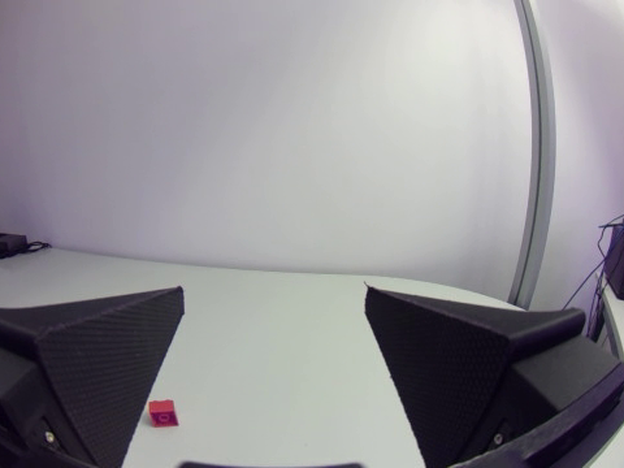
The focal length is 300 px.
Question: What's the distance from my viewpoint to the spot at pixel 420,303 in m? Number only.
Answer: 0.080

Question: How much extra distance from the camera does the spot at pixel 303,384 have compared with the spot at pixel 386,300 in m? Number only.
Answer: 0.290

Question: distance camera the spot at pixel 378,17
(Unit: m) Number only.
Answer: 0.642

